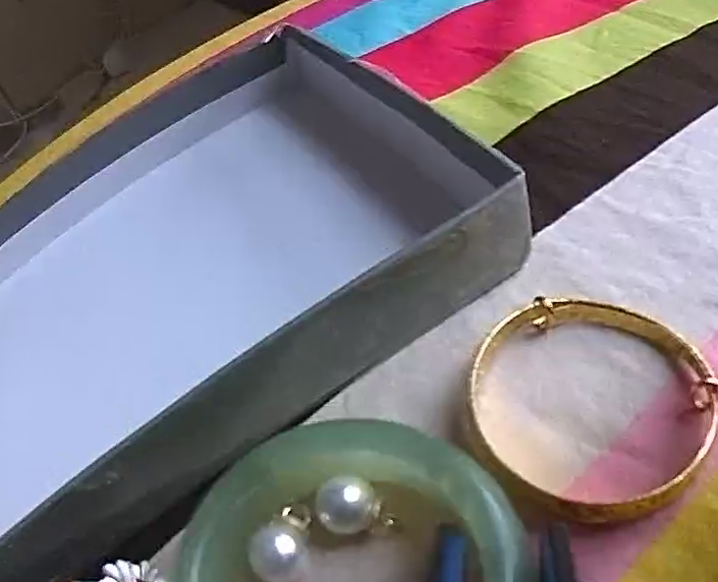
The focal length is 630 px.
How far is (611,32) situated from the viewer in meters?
0.251

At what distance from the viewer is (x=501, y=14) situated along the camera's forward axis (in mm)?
282

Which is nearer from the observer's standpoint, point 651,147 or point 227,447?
point 227,447

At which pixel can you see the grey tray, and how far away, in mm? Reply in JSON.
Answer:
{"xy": [465, 161], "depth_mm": 173}

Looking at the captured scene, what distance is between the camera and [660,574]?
0.109 meters

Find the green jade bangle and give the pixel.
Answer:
(343,456)

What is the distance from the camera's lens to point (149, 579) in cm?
13.8

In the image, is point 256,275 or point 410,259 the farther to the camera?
point 256,275

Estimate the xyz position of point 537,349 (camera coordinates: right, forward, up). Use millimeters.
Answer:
(45, 154, -15)

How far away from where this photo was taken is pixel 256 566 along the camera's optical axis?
13.1cm

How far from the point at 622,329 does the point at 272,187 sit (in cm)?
13.4

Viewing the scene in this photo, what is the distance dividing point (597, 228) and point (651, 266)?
21 millimetres

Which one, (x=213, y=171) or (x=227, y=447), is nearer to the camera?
(x=227, y=447)

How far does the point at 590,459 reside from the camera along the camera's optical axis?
13.1 centimetres

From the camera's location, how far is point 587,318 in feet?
0.511

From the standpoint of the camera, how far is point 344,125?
236 mm

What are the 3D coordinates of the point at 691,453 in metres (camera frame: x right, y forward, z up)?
(0.074, 0.124, -0.036)

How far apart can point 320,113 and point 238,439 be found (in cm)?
14.5

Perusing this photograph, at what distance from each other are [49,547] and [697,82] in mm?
267
